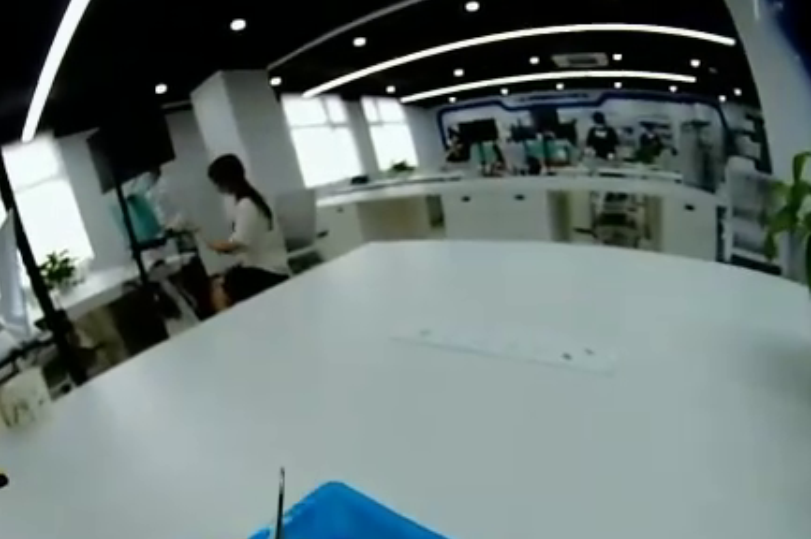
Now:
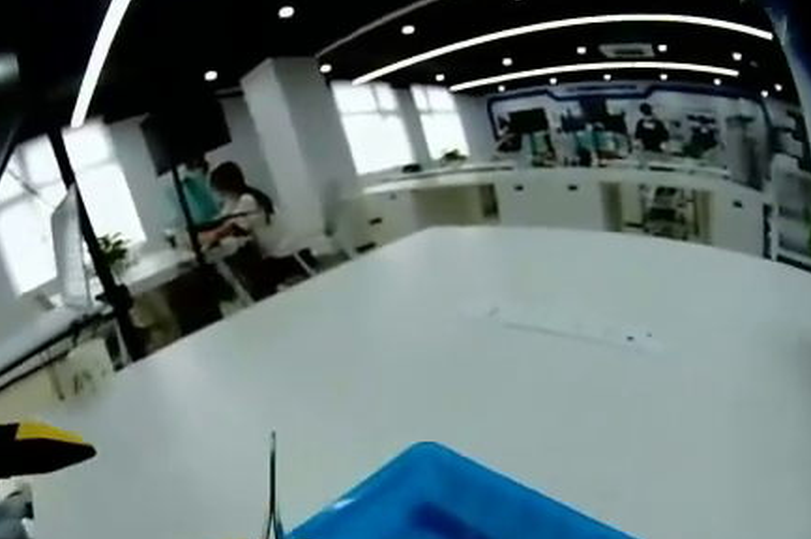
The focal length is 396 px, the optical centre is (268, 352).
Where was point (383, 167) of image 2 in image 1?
[331, 180]
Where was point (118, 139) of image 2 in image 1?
[67, 154]
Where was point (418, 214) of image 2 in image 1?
[364, 226]
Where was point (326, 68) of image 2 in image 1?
[276, 81]
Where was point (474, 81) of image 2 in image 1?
[425, 92]
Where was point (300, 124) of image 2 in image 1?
[248, 138]
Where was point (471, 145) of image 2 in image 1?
[420, 155]
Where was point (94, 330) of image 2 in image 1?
[35, 355]
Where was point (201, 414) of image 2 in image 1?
[132, 445]
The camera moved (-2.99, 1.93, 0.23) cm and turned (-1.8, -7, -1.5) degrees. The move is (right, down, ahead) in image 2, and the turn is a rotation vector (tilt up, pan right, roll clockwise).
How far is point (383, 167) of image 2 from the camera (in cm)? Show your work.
In image 1: (331, 180)
Lens distortion: too large to triangulate
Depth ≈ 499.0 cm
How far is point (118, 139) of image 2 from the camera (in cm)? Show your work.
In image 1: (67, 154)
Lens distortion: too large to triangulate
Depth ≈ 378.2 cm
